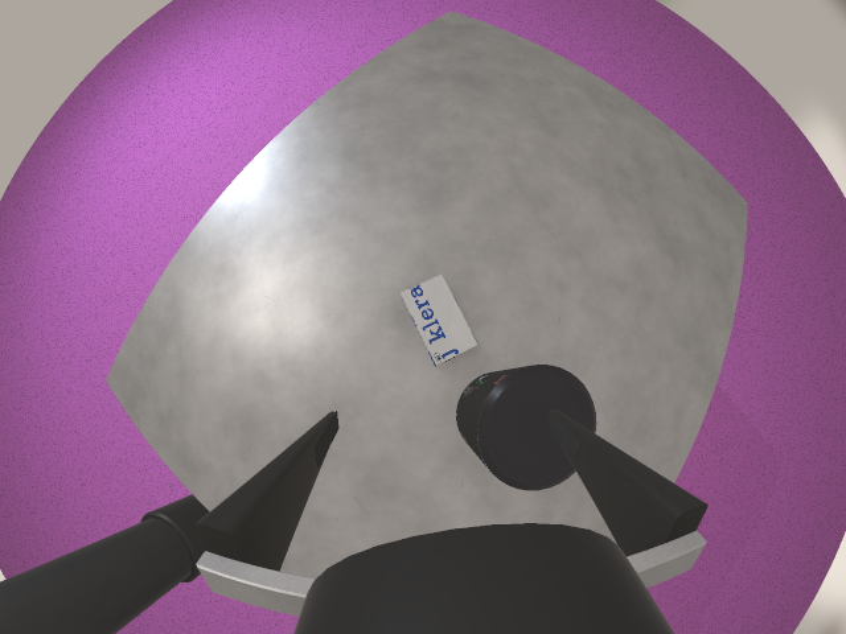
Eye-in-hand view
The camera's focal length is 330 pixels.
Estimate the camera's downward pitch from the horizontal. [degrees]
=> 79 degrees
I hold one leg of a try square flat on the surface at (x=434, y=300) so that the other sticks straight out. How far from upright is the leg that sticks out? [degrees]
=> 0 degrees
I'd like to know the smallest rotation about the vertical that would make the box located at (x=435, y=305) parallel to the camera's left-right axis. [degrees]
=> 64 degrees
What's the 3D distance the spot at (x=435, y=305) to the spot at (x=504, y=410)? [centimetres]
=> 13 cm
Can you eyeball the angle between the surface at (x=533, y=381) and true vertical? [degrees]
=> 89 degrees
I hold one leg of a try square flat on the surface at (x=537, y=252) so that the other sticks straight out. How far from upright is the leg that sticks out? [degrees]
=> 0 degrees
